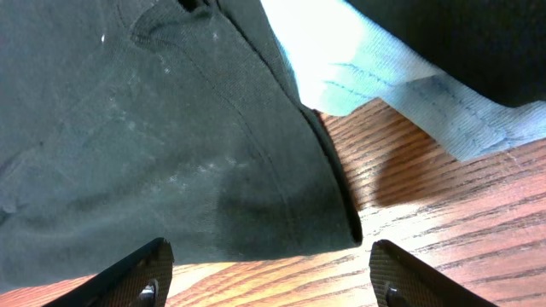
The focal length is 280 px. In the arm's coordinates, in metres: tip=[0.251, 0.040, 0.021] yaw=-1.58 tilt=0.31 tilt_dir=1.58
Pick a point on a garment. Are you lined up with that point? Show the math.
Garment: at (353, 64)
Where the gripper would land: (292, 204)
Error right in the picture ≈ 0.019 m
Error up in the picture ≈ 0.060 m
Picture right, in the arm's axes = (cos(yaw), sin(yaw)) = (cos(-1.58), sin(-1.58)) = (-0.009, -1.000)
Picture up, in the arm's axes = (-sin(yaw), cos(yaw)) = (1.000, -0.009)
Move = error right × picture right + error up × picture up = 0.019 × (-0.009, -1.000) + 0.060 × (1.000, -0.009) = (0.060, -0.020) m
New position = tip + move = (0.251, 0.040) + (0.060, -0.020) = (0.311, 0.020) m
Distance to move = √(0.060² + (-0.020)²) = 0.063 m
Lined up (within 0.02 m)? 0.063 ≥ 0.02, so no
